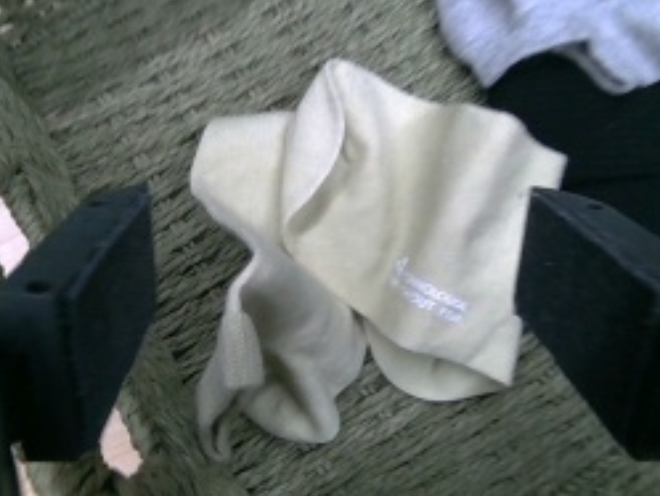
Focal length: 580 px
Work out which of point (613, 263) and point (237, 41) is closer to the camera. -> point (613, 263)
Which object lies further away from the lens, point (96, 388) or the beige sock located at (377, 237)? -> beige sock located at (377, 237)
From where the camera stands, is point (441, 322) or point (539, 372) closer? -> point (441, 322)
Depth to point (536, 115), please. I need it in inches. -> 8.1
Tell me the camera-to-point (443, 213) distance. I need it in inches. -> 7.2
